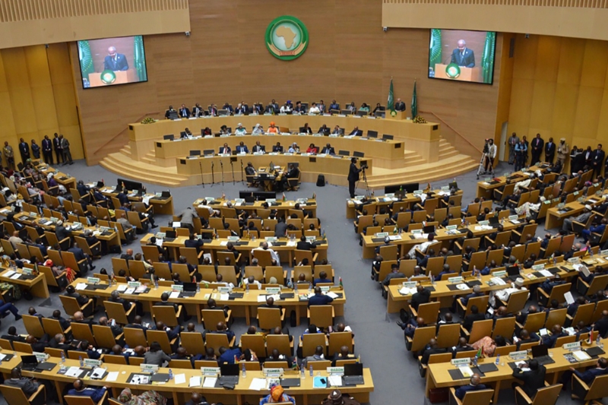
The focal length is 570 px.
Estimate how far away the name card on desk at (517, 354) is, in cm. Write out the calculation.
Endpoints: (508, 355), (527, 353)
Actual size ≈ 34.9 cm
Apparent size = √((527 - 508)² + (355 - 353)²) = 19 px
Depth = focal length · actual size / apparent size = 570 · 34.9 / 19 = 1047.0 cm
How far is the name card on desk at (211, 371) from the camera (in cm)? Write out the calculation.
Endpoints: (200, 371), (220, 371)
Actual size ≈ 34.8 cm
Apparent size = 220 - 200 = 20 px
Depth = focal length · actual size / apparent size = 570 · 34.8 / 20 = 991.8 cm
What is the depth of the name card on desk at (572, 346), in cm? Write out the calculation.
Endpoints: (562, 347), (580, 344)
Actual size ≈ 34.2 cm
Apparent size = √((580 - 562)² + (347 - 344)²) = 18 px
Depth = focal length · actual size / apparent size = 570 · 34.2 / 18 = 1083.0 cm
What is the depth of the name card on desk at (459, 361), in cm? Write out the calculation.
Endpoints: (451, 363), (471, 361)
Actual size ≈ 36.1 cm
Apparent size = √((471 - 451)² + (363 - 361)²) = 20 px
Depth = focal length · actual size / apparent size = 570 · 36.1 / 20 = 1028.8 cm
